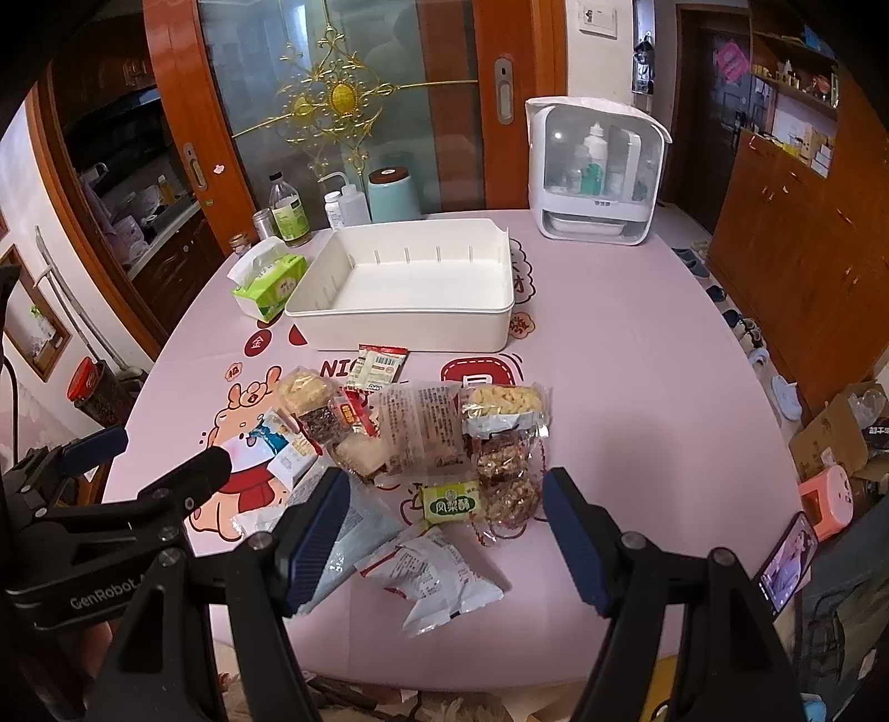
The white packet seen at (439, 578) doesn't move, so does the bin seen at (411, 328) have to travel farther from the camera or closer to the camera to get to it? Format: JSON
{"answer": "closer"}
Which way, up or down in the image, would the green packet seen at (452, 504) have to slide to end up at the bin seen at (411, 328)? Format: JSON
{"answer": "up"}
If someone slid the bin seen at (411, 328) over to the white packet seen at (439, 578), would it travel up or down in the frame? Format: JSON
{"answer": "down"}
